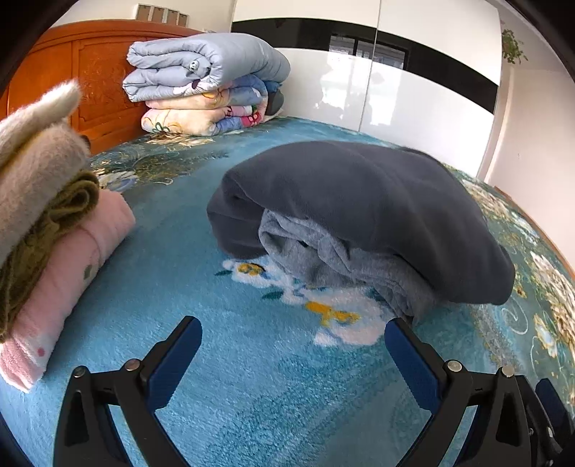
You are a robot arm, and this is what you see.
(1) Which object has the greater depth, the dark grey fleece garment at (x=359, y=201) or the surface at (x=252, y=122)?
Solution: the surface at (x=252, y=122)
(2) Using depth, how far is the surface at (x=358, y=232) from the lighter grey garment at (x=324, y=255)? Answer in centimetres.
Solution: 3.6 cm
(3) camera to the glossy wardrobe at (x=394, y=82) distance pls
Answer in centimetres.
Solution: 104.8 cm
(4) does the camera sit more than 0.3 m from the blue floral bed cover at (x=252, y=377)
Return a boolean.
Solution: false
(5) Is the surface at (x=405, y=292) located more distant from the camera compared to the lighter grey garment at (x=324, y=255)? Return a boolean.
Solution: false
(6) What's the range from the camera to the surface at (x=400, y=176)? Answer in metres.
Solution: 0.174 m
